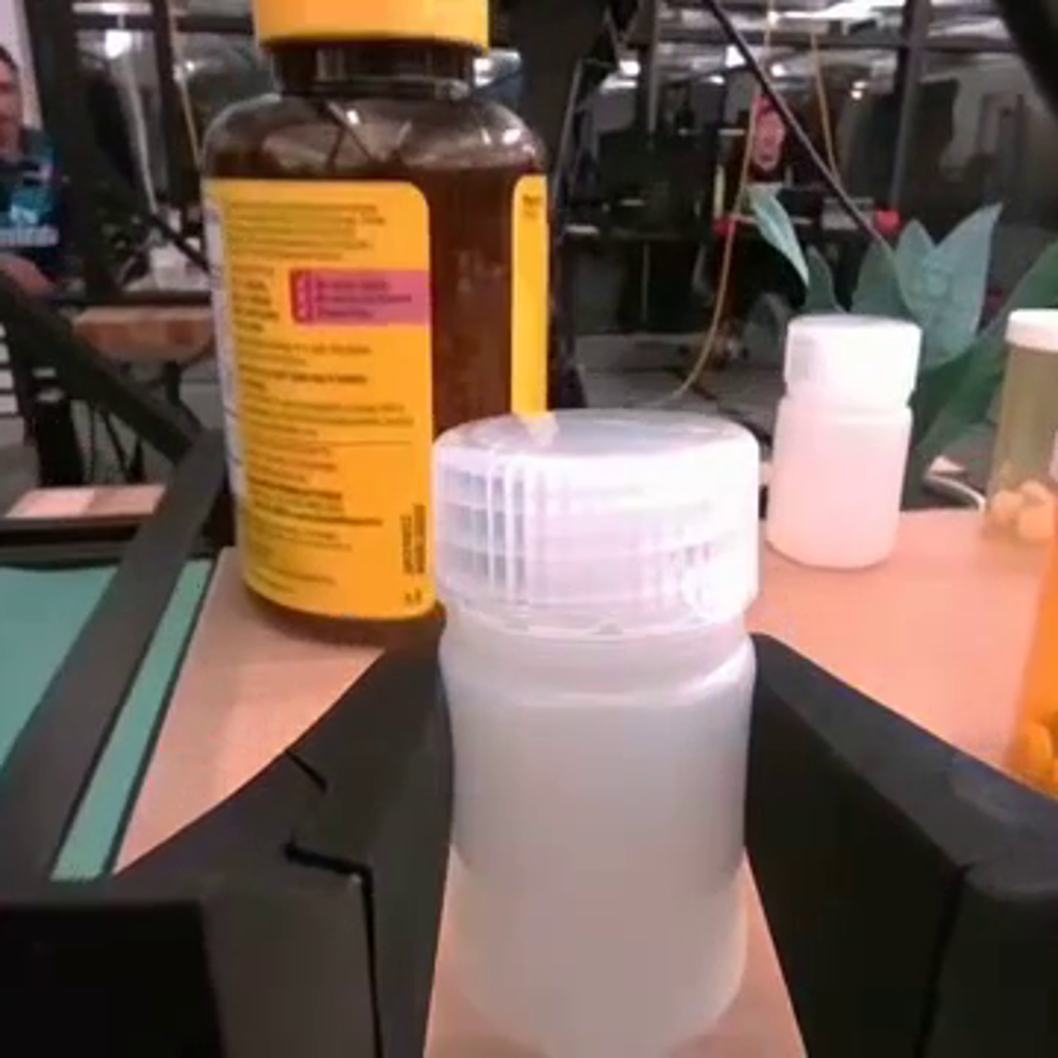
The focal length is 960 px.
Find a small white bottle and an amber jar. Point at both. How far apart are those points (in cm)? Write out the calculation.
Small white bottle: pixel (853, 354), depth ≈ 23.0 cm
Amber jar: pixel (374, 192), depth ≈ 16.9 cm
Gap across the image ≈ 10.8 cm
Depth gap = 23.0 - 16.9 = 6.1 cm
Distance = √(gap across the image² + depth gap²) = √(10.8² + 6.1²) = 12.4 cm
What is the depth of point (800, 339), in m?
0.237
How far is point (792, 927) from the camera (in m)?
0.088
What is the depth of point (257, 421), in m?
0.190
